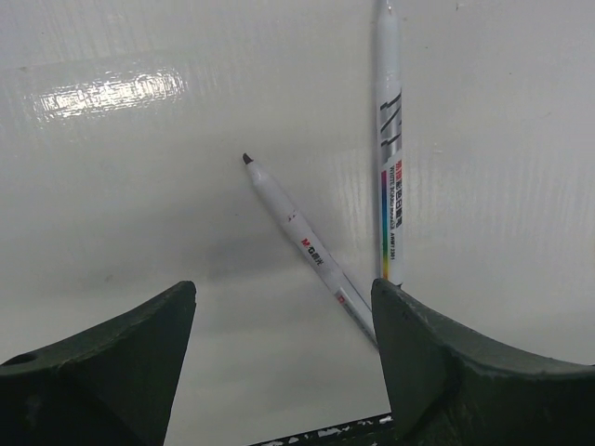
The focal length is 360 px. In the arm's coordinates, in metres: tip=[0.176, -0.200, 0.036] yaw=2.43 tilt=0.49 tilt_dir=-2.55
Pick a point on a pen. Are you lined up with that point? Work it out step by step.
Pen: pixel (389, 139)
Going straight down, the gripper lands at: (277, 262)
Error right in the picture ≈ 0.046 m
Error up in the picture ≈ 0.057 m
Picture right, in the arm's axes = (cos(yaw), sin(yaw)) = (cos(2.43), sin(2.43)) = (-0.757, 0.653)
Picture up, in the arm's axes = (-sin(yaw), cos(yaw)) = (-0.653, -0.757)
Move = error right * picture right + error up * picture up = 0.046 * (-0.757, 0.653) + 0.057 * (-0.653, -0.757) = (-0.072, -0.013) m
Goal = tip + move = (0.176, -0.200) + (-0.072, -0.013) = (0.104, -0.213) m
Length of the move = sqrt((-0.072)^2 + (-0.013)^2) = 0.073 m
Lined up (within 0.02 m)? 0.073 >= 0.02, so no
